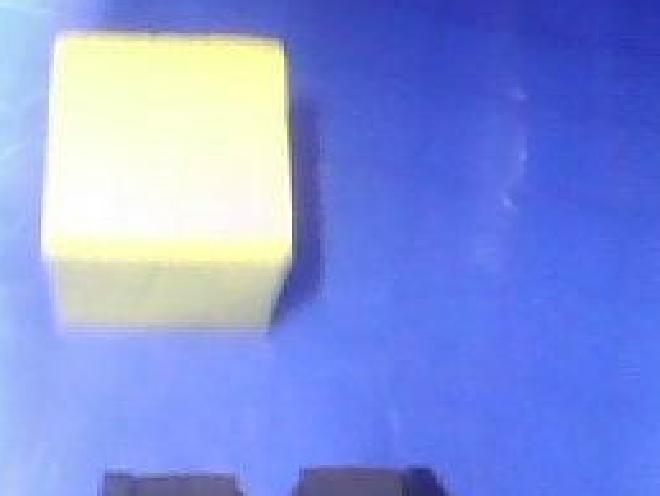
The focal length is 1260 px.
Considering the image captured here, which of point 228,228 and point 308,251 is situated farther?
point 308,251

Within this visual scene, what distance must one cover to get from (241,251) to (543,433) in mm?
109

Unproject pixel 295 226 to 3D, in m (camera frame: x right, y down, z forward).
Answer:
(-0.010, -0.006, 0.367)

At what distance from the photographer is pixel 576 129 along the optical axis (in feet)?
1.300

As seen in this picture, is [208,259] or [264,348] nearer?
[208,259]

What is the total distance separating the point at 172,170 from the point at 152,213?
0.042 feet

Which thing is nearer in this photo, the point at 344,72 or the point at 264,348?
the point at 264,348

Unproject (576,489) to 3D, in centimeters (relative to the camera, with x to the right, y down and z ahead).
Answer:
(6.6, 6.5, 34.7)

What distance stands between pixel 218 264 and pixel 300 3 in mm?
131

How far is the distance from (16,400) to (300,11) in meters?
0.152

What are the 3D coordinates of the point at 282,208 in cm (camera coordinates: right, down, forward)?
(-1.1, -0.9, 30.0)

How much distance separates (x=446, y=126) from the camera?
0.389 m

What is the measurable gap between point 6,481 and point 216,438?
5.5 cm

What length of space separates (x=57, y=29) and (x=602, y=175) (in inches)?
6.76

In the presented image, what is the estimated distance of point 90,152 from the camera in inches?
11.74

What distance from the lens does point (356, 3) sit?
1.325 ft

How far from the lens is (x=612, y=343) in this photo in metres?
0.367

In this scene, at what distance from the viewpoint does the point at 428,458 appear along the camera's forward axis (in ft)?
1.129

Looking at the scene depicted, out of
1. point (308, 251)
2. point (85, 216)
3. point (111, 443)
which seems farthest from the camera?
point (308, 251)

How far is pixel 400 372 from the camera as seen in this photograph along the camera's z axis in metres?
0.353

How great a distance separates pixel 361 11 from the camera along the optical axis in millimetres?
403

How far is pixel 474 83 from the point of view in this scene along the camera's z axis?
39.8cm

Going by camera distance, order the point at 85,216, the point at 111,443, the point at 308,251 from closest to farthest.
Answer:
the point at 85,216 → the point at 111,443 → the point at 308,251
